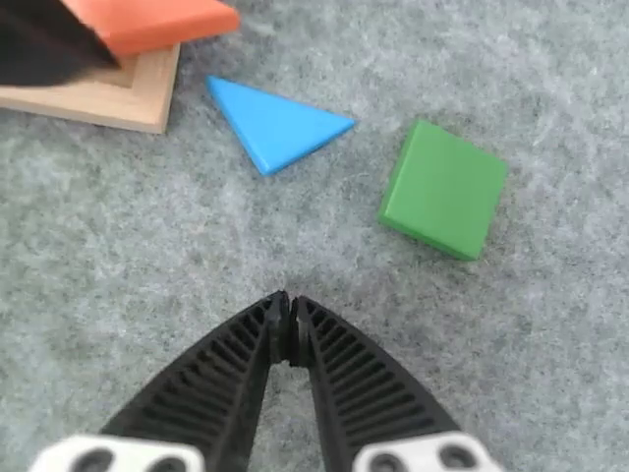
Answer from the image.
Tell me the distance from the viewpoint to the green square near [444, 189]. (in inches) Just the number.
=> 5.6
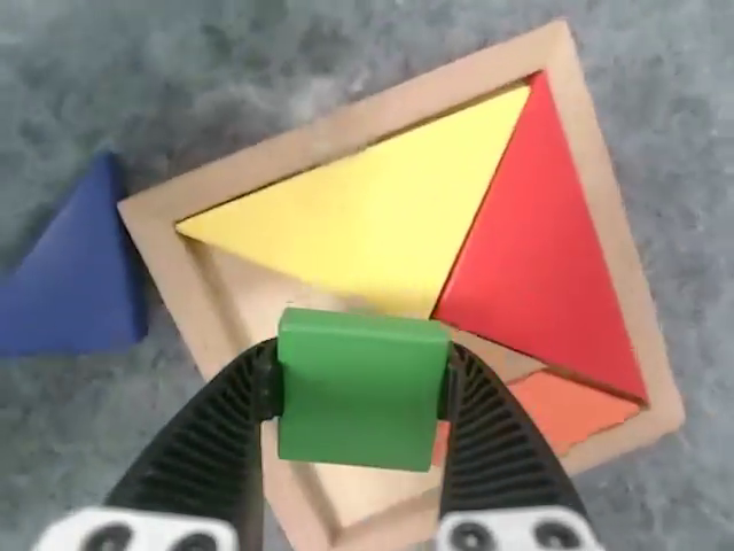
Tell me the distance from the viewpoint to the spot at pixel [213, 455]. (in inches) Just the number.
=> 3.5
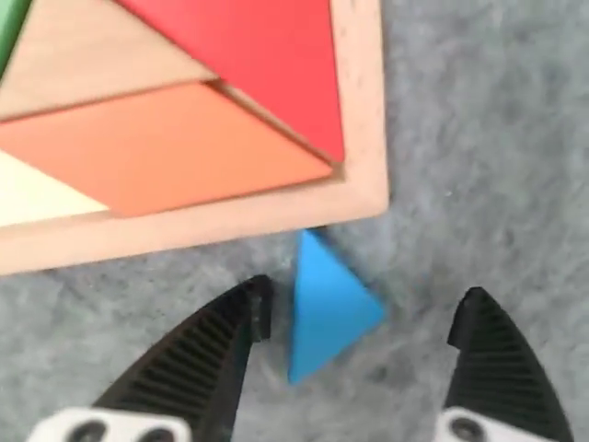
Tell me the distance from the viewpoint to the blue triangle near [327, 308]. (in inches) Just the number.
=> 4.3
